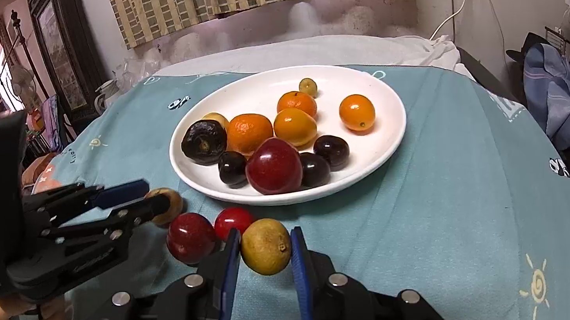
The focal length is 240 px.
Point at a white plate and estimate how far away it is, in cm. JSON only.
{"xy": [254, 93], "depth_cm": 33.8}
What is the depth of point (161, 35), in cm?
101.0
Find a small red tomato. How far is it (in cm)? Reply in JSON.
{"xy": [232, 217], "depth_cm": 17.6}
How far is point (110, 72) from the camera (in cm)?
133.3
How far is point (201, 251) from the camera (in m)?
0.159
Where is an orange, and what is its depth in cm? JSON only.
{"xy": [248, 130], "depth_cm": 22.3}
